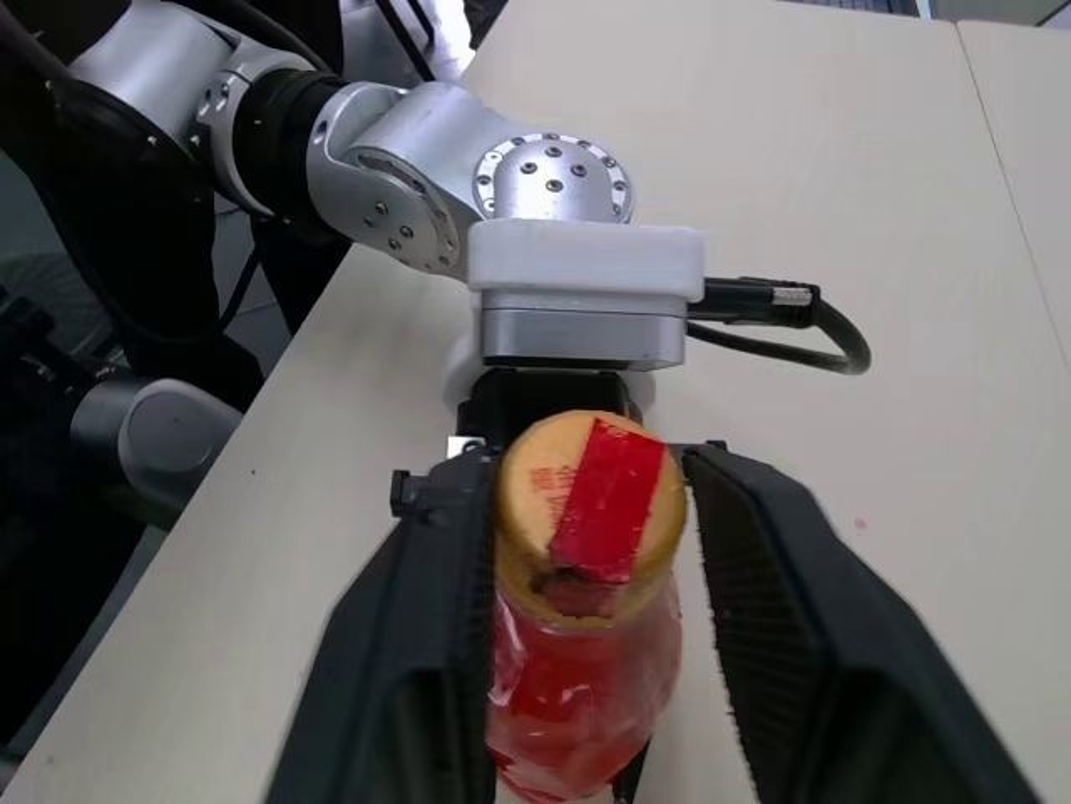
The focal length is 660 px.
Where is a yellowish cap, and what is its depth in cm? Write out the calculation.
Position in the image: (589, 508)
Edge pixels: (590, 411), (590, 625)
Apparent span = 625 - 411 = 214 px
Real span ≈ 3.2 cm
Depth = focal length · real span / apparent span = 660 · 3.2 / 214 = 9.9 cm
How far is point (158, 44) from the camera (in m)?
0.256
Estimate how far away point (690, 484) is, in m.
0.101
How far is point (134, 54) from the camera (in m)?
0.252
